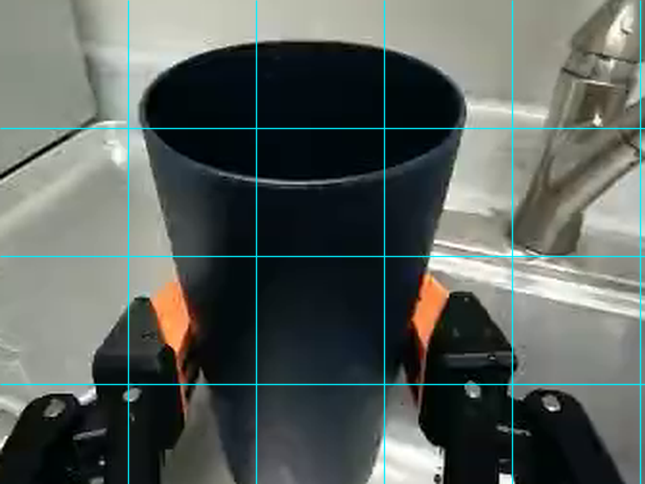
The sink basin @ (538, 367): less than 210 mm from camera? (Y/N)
N
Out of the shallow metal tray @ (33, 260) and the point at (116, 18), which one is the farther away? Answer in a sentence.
From the camera's viewpoint, the farther of the shallow metal tray @ (33, 260) and the point at (116, 18) is the point at (116, 18).
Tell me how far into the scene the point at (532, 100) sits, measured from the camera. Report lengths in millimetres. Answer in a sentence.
The camera is separated from the point at (532, 100) by 425 mm.
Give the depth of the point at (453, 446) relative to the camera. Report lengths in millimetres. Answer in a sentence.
The point at (453, 446) has a depth from the camera of 114 mm.
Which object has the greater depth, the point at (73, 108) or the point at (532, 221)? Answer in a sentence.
Of the point at (73, 108) and the point at (532, 221), the more remote from the camera is the point at (73, 108).
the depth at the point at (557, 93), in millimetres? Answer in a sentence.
From the viewpoint of this photo, the point at (557, 93) is 323 mm away.
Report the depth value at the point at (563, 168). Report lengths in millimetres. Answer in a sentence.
Measured from the camera, the point at (563, 168) is 330 mm away.
